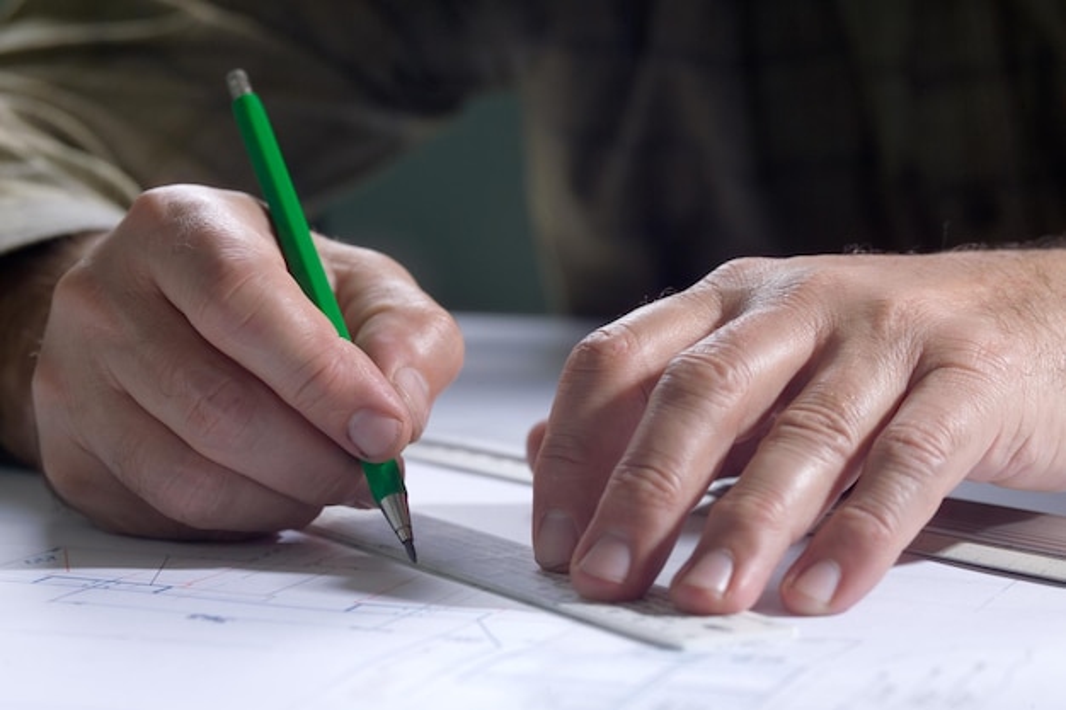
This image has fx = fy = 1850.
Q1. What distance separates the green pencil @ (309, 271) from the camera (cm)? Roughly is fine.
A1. 43 centimeters

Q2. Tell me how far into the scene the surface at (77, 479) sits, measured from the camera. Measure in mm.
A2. 443 millimeters

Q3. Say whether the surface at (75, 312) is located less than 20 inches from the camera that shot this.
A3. Yes

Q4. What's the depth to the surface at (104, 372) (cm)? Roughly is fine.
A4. 43 centimeters

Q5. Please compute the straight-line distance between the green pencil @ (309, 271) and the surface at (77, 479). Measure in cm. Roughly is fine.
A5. 8 centimeters

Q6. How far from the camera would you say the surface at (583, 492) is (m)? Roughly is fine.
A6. 0.39 meters

